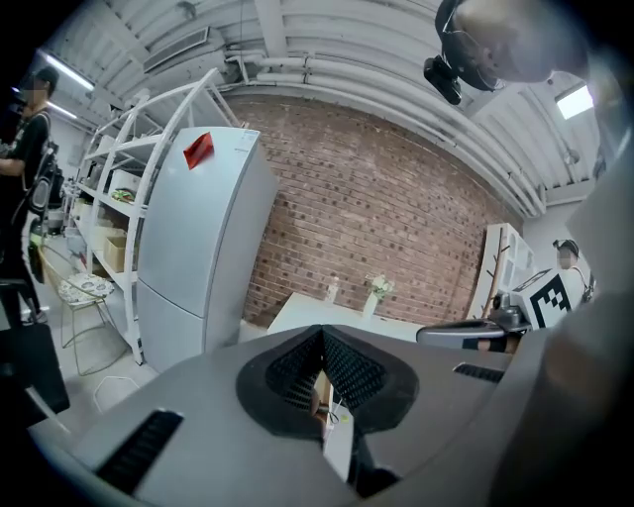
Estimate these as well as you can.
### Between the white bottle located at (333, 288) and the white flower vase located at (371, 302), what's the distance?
About 28.9 cm apart.

